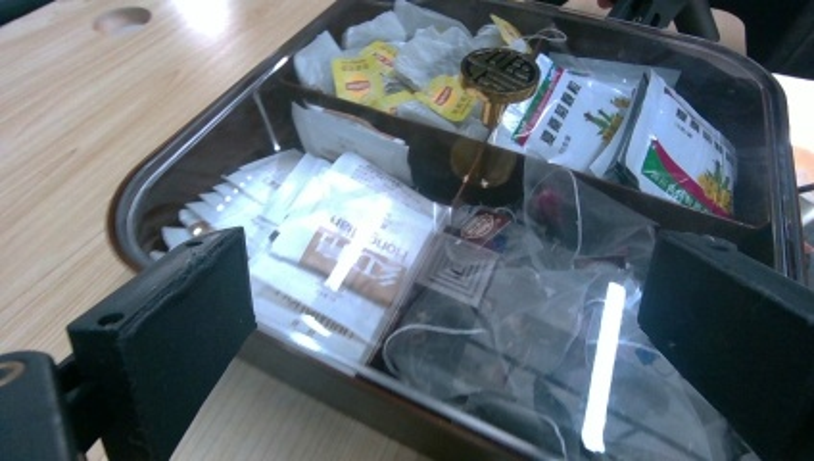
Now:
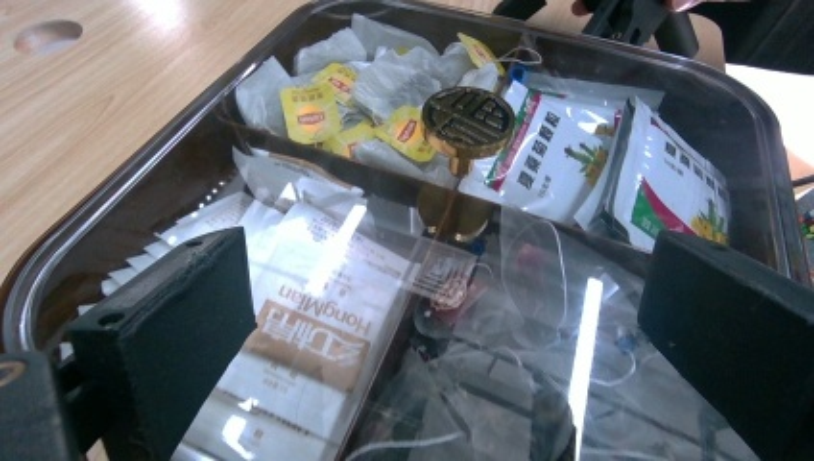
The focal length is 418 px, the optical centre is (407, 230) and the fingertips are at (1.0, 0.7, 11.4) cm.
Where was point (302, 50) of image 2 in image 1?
[350, 28]
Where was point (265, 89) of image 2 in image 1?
[320, 57]
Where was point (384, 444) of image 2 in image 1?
[421, 326]
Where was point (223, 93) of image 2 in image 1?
[283, 60]
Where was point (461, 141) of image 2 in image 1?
[493, 87]
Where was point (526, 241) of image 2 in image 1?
[547, 185]
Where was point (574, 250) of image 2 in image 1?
[590, 194]
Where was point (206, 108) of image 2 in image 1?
[267, 73]
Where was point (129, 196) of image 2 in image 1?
[197, 147]
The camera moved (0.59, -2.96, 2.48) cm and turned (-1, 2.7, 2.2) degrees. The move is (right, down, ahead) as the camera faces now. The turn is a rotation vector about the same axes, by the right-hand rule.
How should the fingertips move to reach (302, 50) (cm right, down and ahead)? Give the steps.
In image 1: (350, 28)
Lens distortion: small
Without the rotation = (350, 28) rotated by (1, -2.7, -2.2) degrees = (321, 20)
Parallax in y = 20 - 50 = -30 px
Pixels from centre = 20 - 230 = -210 px
Depth = (focal length * move down - pixels from centre * move ahead) / parallax = (418 * (-2.96) - (-210) * 2.48) / (-30) = (-1237.28 - (-520.8)) / (-30) = -716.48 / (-30) = 23.9 cm
Right of the camera = (x - centre x) * depth / focal length = (302 - 407) * 23.9 / 418 = -6.0 cm
Down from the camera = (y - centre y) * depth / focal length = (50 - 230) * 23.9 / 418 = -10.3 cm
Offset = (right, down, depth) - fingertips = (-6.0, -10.3, 23.9) - (1.0, 0.7, 11.4) = (-7.0, -11.0, 12.5) cm
Between the fingers? no
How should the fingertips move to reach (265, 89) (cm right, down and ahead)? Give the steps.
In image 1: (320, 57)
Lens distortion: small
Without the rotation = (320, 57) rotated by (1, -2.7, -2.2) degrees = (292, 50)
Parallax in y = 50 - 89 = -39 px
Pixels from centre = 50 - 230 = -180 px
Depth = (focal length * move down - pixels from centre * move ahead) / parallax = (418 * (-2.96) - (-180) * 2.48) / (-39) = (-1237.28 - (-446.4)) / (-39) = -790.88 / (-39) = 20.3 cm
Right of the camera = (x - centre x) * depth / focal length = (265 - 407) * 20.3 / 418 = -6.9 cm
Down from the camera = (y - centre y) * depth / focal length = (89 - 230) * 20.3 / 418 = -6.8 cm
Offset = (right, down, depth) - fingertips = (-6.9, -6.8, 20.3) - (1.0, 0.7, 11.4) = (-7.9, -7.5, 8.9) cm
Between the fingers? no
